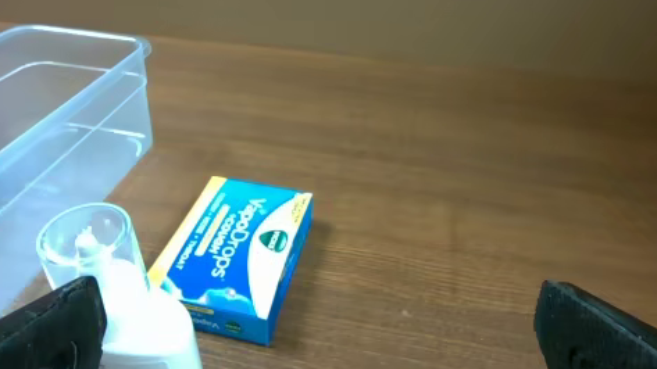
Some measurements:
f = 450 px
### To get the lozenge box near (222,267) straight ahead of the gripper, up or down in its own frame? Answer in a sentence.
The gripper should go down.

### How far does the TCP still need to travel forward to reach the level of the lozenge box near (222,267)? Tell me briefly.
Around 14.7 cm to go.

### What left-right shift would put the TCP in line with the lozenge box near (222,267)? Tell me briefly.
6.8 cm to the left, roughly.

